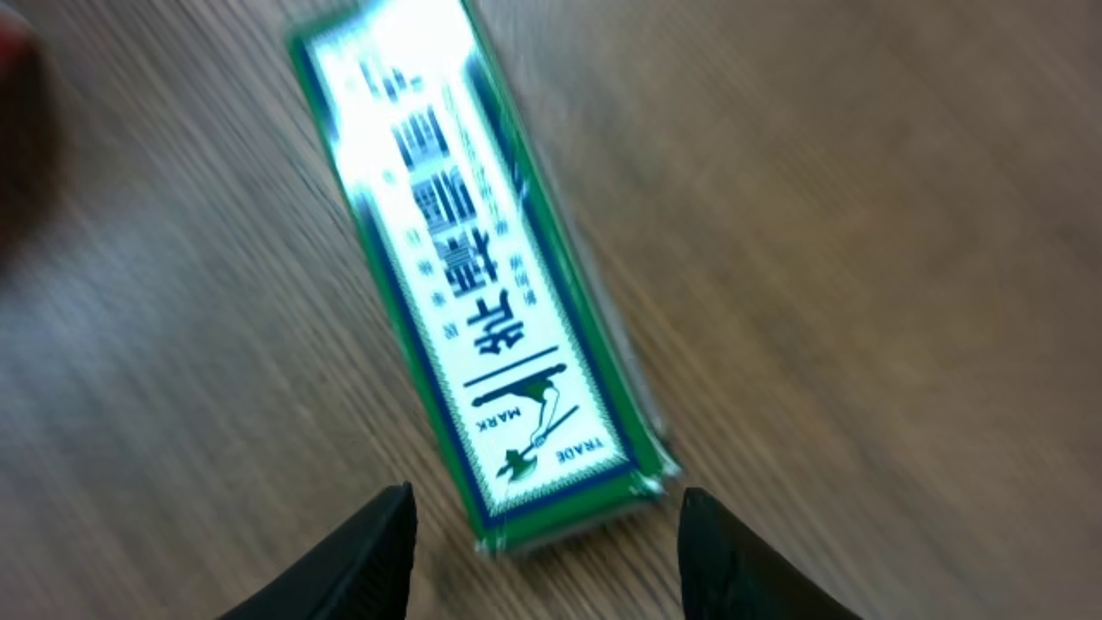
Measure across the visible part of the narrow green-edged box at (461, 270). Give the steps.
True size ≈ 3.3 cm
Edges: (387, 300), (569, 227)
Apparent size = √((569 − 387)² + (300 − 227)²) = 196 px
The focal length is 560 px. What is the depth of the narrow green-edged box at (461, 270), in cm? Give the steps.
Distance from the camera = focal length × true size / apparent size = 560 × 3.3 / 196 = 9.4 cm
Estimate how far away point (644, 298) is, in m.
0.115
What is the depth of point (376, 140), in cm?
9.4
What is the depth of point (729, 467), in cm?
11.2
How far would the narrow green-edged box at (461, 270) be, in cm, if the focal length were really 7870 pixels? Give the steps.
Distance from the camera = focal length × true size / apparent size = 7870 × 3.3 / 196 = 132.5 cm
